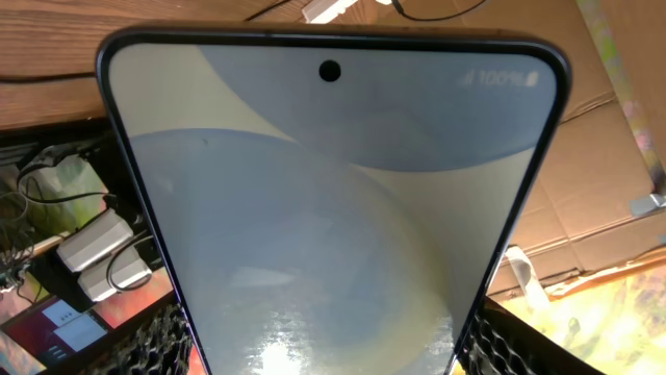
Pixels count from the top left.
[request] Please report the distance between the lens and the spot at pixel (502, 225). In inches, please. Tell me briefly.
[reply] Its depth is about 3 inches.
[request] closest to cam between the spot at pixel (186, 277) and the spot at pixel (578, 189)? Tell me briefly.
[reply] The spot at pixel (186, 277) is the nearer one.
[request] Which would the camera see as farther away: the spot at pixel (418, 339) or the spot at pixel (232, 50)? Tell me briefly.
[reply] That would be the spot at pixel (418, 339).
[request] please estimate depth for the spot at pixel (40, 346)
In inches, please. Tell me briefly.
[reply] 49 inches or so.
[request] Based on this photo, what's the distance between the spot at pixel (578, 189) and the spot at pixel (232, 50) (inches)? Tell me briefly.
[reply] The distance is about 41 inches.
